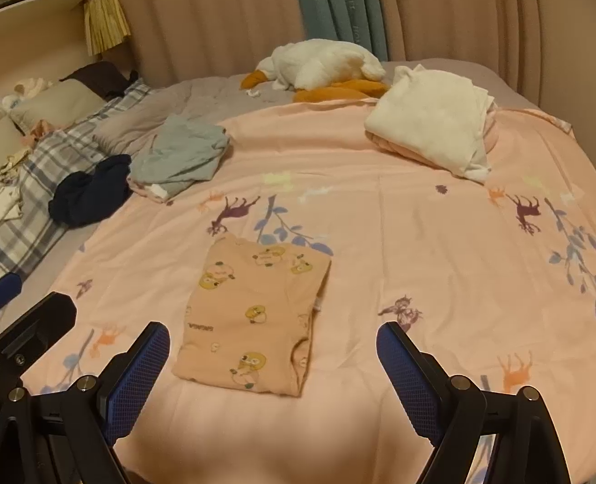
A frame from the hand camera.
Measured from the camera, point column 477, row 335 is 28.3 centimetres away.
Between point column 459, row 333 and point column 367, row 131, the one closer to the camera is point column 459, row 333.
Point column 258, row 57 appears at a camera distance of 120.8 centimetres.
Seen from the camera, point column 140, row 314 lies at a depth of 39.2 centimetres.
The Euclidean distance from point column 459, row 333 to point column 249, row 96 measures 103.7 centimetres.
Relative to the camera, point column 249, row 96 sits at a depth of 98.0 centimetres.
